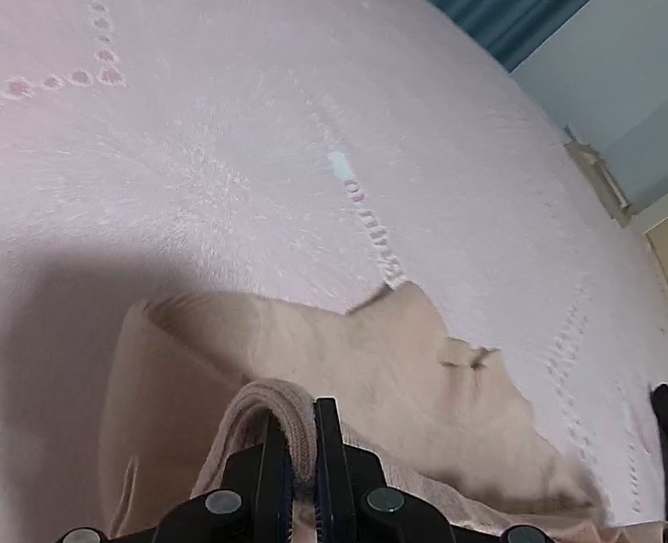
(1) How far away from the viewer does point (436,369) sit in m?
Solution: I'd estimate 0.288 m.
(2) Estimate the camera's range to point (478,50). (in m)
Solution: Roughly 1.230 m from the viewpoint.
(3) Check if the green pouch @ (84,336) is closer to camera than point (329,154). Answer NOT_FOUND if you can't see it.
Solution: NOT_FOUND
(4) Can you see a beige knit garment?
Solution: yes
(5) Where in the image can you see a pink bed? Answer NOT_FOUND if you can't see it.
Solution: (10,197)
